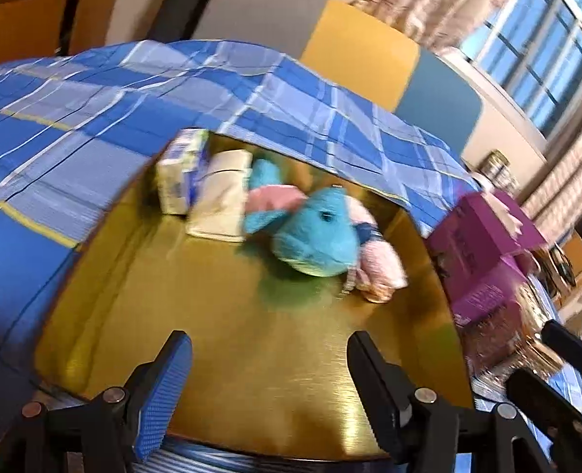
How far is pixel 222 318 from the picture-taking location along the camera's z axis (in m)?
0.203

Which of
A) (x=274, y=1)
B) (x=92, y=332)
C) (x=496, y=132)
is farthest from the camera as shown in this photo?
(x=496, y=132)

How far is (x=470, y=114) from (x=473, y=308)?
3.711 ft

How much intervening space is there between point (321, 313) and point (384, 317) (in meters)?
0.072

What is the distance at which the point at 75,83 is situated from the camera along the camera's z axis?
1.190 feet

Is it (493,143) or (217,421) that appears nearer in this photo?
(217,421)

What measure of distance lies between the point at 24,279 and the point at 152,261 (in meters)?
0.104

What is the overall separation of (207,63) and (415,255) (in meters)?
0.654

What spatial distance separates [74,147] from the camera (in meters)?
0.267

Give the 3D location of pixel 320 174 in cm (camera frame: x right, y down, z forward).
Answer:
(3.3, -7.0, 33.1)

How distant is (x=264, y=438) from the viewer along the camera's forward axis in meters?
0.152

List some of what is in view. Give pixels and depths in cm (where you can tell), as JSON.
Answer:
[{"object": "gold tray", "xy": [257, 354], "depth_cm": 19.4}, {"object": "plaid bedspread", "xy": [8, 158]}, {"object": "purple box", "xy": [479, 251], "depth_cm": 23.3}, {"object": "tissue pack", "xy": [181, 171], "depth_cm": 22.5}, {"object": "blue plush toy", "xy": [316, 232], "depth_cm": 22.5}, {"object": "folded cream cloth", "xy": [223, 197], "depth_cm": 25.7}]

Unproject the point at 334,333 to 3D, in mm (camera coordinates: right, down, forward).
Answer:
(36, 78, 234)

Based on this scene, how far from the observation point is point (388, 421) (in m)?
0.071

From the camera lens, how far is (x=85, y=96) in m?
0.344

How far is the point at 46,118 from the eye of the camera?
11.10 inches

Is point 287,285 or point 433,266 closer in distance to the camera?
point 287,285

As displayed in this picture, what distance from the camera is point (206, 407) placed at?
0.501 feet
